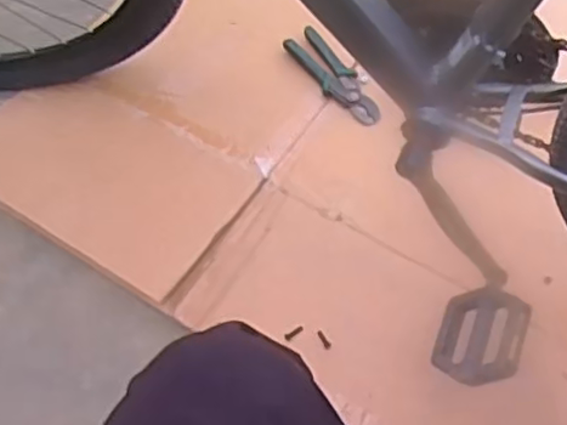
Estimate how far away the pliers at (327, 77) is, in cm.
100.0
